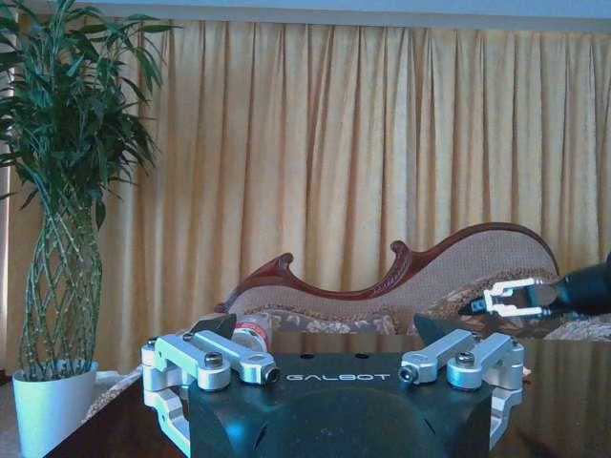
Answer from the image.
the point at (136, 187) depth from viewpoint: 2.38 metres
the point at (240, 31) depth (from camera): 2.41 metres
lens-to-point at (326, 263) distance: 2.41 metres
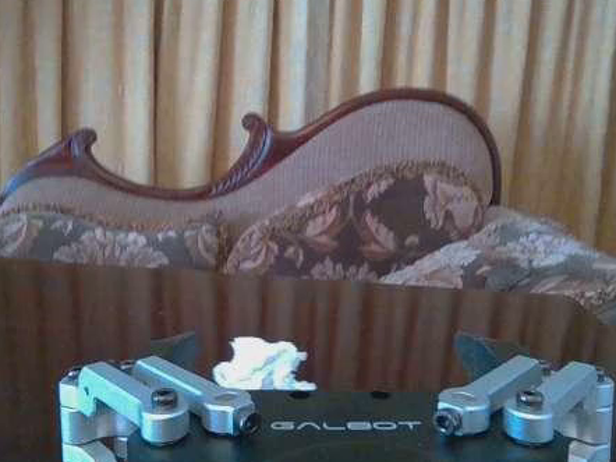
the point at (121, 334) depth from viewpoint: 0.45 metres
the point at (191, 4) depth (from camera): 2.20 metres
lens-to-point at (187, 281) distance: 0.59 metres
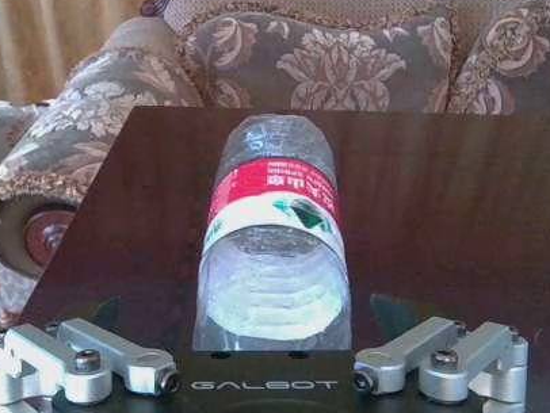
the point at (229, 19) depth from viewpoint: 1.29 metres
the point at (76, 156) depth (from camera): 0.79 metres
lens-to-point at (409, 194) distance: 0.35 metres
